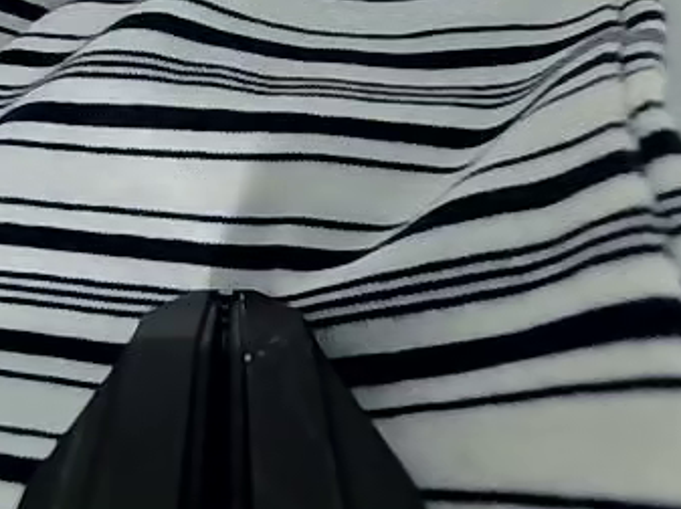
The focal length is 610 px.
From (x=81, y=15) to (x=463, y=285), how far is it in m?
0.101

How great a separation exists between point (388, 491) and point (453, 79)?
80 millimetres

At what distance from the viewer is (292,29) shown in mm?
122

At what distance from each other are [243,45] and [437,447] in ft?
0.270

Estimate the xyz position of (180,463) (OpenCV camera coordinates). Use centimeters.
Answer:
(-1.6, 2.1, 5.8)

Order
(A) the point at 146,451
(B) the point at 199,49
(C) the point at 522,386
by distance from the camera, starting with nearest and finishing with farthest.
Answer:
(A) the point at 146,451, (C) the point at 522,386, (B) the point at 199,49

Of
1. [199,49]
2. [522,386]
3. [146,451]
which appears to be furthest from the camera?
[199,49]

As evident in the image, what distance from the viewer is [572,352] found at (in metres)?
0.082

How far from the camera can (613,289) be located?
0.085 m

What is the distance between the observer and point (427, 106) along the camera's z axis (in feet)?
0.372

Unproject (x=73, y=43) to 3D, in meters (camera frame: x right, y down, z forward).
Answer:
(-0.056, -0.045, 0.124)

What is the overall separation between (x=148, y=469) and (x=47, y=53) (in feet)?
0.336

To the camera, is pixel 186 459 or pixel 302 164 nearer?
pixel 186 459

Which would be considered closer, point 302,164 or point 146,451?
point 146,451

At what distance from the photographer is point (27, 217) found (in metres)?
0.102

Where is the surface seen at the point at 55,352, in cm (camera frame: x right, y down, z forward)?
(-4.6, 1.6, 9.2)

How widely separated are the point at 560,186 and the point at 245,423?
0.059 meters

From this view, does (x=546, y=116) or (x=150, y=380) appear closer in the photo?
(x=150, y=380)

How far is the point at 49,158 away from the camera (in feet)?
0.349

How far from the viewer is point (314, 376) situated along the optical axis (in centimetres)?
6.9

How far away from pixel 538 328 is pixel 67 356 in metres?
0.070

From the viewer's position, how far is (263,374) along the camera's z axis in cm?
6.9

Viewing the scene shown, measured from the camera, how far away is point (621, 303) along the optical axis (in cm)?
8.3
